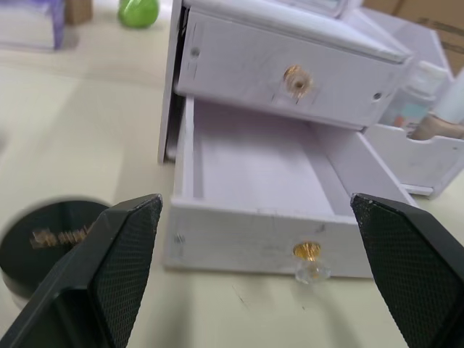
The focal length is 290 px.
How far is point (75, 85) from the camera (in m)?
0.317
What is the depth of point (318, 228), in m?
0.149
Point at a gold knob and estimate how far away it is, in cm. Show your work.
Pixel: (299, 81)
Edges: (287, 90), (305, 72)
Apparent span = sqrt((305 - 287)^2 + (90 - 72)^2) = 25 px
Actual span ≈ 1.6 cm
Depth = focal length * actual span / apparent span = 290 * 1.6 / 25 = 18.6 cm
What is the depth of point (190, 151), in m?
0.149
